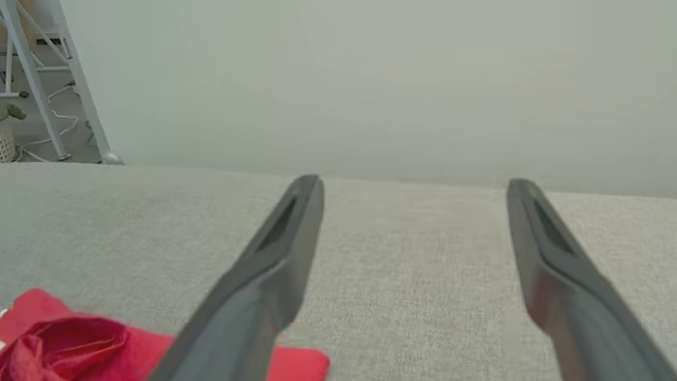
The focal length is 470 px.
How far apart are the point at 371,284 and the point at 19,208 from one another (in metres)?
0.38

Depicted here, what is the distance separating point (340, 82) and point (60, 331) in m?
0.50

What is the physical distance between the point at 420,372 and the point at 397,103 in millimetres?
451

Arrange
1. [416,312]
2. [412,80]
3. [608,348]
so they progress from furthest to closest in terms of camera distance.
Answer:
[412,80] → [416,312] → [608,348]

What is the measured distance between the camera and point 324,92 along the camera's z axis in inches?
27.23

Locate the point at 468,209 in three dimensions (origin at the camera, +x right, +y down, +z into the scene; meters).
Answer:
(0.120, 0.018, 0.422)

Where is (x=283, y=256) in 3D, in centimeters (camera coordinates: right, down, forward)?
(-1.0, 1.2, 8.8)

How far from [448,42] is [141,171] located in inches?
16.01

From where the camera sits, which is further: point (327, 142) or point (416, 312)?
point (327, 142)

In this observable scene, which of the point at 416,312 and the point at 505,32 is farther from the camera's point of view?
the point at 505,32

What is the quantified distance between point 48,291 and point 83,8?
0.59m

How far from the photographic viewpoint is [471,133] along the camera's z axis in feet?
2.09

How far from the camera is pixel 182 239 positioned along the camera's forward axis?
0.41 meters

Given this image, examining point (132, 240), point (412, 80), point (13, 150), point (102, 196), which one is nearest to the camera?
point (132, 240)

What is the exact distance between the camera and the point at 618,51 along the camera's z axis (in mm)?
513

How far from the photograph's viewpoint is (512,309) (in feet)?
0.99

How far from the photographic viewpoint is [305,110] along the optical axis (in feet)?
2.36

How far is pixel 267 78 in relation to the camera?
2.351 ft

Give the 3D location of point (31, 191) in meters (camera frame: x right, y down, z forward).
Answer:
(-0.327, 0.000, 0.535)

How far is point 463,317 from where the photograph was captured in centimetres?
30.0

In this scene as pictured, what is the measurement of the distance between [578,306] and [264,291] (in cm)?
5.2

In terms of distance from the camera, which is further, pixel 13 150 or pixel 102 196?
pixel 13 150

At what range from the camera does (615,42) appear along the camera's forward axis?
1.671ft
